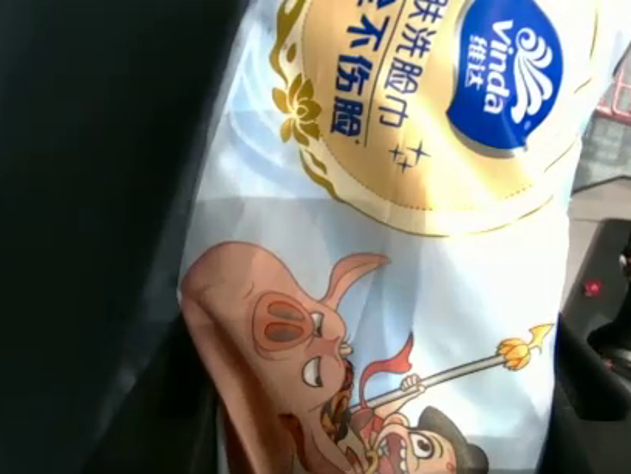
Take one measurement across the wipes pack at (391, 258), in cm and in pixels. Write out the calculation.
Actual size ≈ 7.0 cm
Edges: (193, 213), (559, 297)
Size in pixels = sqrt((559 - 193)^2 + (297 - 213)^2) = 376 px
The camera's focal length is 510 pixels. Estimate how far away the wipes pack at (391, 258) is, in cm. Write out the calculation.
Distance from the camera = focal length * actual size / size in pixels = 510 * 7.0 / 376 = 9.5 cm
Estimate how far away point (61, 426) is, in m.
0.236
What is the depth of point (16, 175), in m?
0.256
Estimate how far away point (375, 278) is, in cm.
9.1
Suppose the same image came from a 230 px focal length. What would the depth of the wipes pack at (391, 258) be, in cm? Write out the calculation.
Distance from the camera = focal length * actual size / size in pixels = 230 * 7.0 / 376 = 4.3 cm
